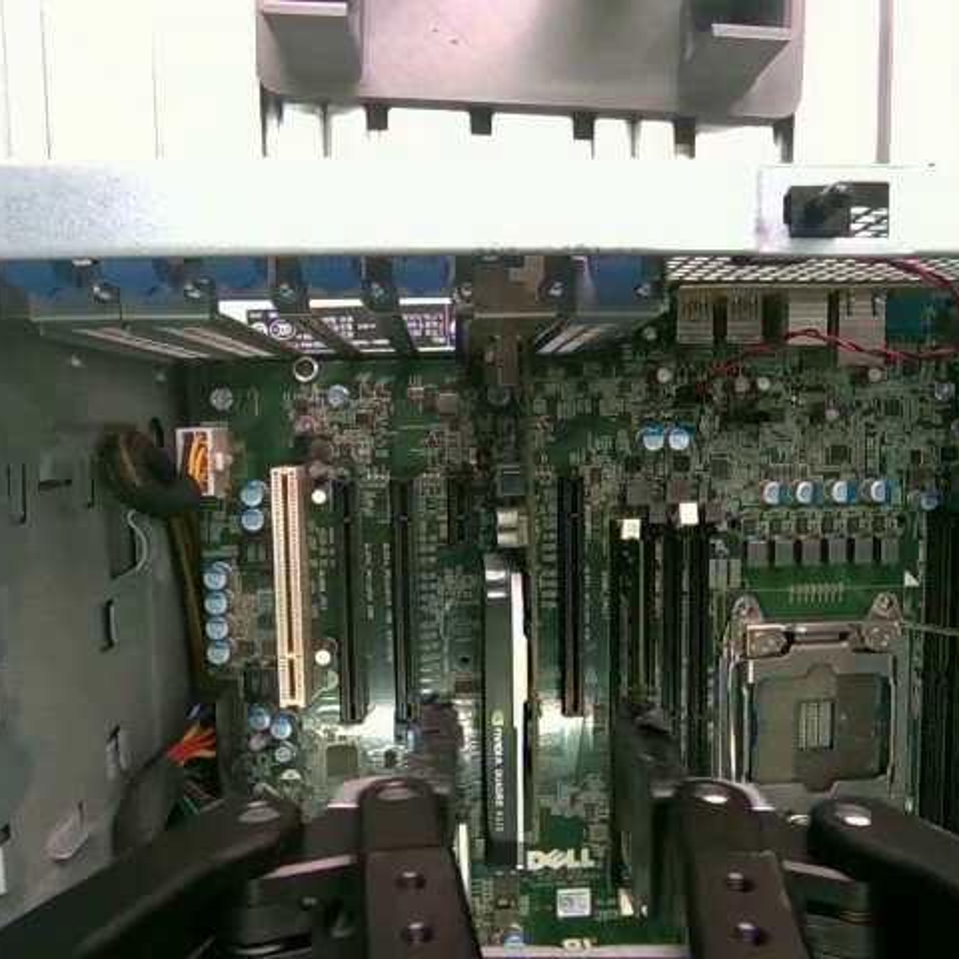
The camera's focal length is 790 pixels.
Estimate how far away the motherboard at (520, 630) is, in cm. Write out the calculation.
True size: about 27.2 cm
Edges: (211, 662), (926, 590)
Size in pixels = sqrt((926 - 211)^2 + (662 - 590)^2) = 719 px
Depth = focal length * true size / size in pixels = 790 * 27.2 / 719 = 29.9 cm
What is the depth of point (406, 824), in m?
0.093
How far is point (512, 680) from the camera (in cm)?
22.5
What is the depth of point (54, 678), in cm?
19.9
